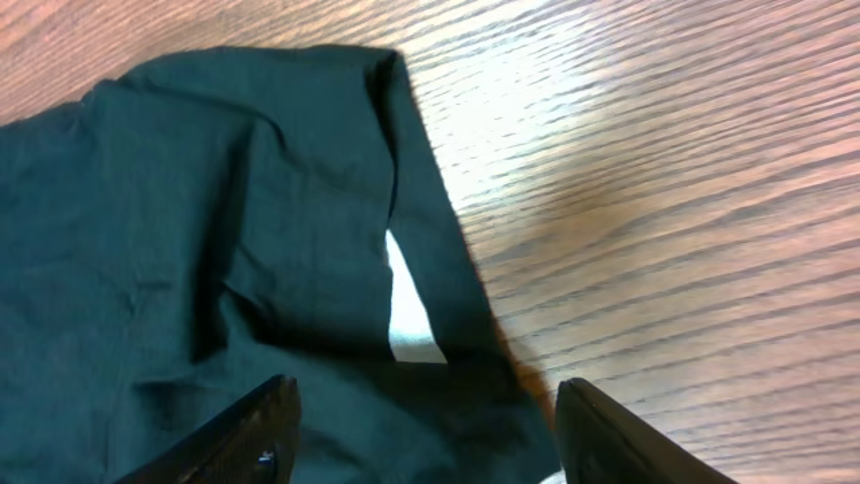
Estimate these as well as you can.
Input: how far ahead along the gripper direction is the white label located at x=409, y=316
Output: Around 0.101 m forward.
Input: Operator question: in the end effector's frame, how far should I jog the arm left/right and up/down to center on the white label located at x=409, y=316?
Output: Go 0.009 m left and 0.047 m down.
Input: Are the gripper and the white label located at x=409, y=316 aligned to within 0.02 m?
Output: no
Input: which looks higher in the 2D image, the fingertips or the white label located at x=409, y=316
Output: The white label located at x=409, y=316 is higher in the 2D image.
